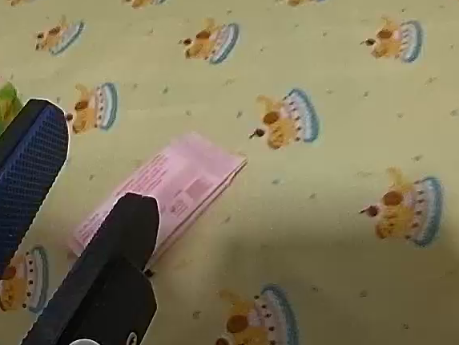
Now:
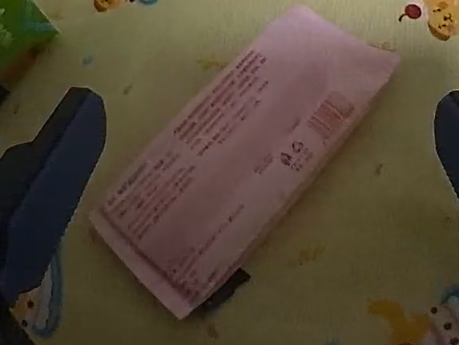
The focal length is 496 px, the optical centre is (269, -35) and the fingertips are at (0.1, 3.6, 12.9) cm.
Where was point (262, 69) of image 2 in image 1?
[164, 163]
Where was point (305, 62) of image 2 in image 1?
[189, 161]
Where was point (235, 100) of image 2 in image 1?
[148, 179]
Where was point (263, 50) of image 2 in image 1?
[166, 154]
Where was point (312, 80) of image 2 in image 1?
[191, 170]
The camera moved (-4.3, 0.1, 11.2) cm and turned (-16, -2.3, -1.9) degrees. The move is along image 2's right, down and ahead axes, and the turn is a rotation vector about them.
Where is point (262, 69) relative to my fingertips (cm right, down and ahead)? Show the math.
In image 1: (164, 163)
Lens distortion: too large to triangulate
Depth by eye ≈ 13.8 cm
Right of the camera = (x − centre x) × depth ÷ focal length = (262 − 269) × 13.8 ÷ 496 = -0.2 cm
Down from the camera = (y − centre y) × depth ÷ focal length = (69 − (-35)) × 13.8 ÷ 496 = 2.9 cm
Offset = (right, down, depth) − fingertips = (-0.2, 2.9, 13.8) − (0.1, 3.6, 12.9) = (-0.3, -0.7, 0.9) cm
Would the fingertips close on that exact spot? maybe
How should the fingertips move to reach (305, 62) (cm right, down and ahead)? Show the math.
In image 1: (189, 161)
Lens distortion: too large to triangulate
Depth by eye ≈ 13.9 cm
Right of the camera = (x − centre x) × depth ÷ focal length = (305 − 269) × 13.9 ÷ 496 = 1.0 cm
Down from the camera = (y − centre y) × depth ÷ focal length = (62 − (-35)) × 13.9 ÷ 496 = 2.7 cm
Offset = (right, down, depth) − fingertips = (1.0, 2.7, 13.9) − (0.1, 3.6, 12.9) = (0.9, -0.9, 1.0) cm
Would the fingertips close on that exact spot? maybe
